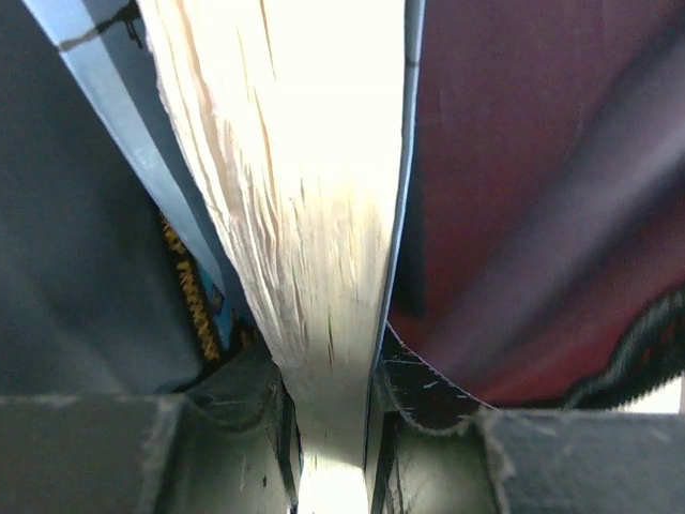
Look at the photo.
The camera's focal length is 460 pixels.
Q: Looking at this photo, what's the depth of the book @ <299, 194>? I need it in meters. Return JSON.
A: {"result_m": 0.077}
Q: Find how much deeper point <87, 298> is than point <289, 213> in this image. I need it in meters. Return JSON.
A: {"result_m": 0.078}
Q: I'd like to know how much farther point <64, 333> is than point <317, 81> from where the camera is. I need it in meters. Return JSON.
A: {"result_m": 0.084}
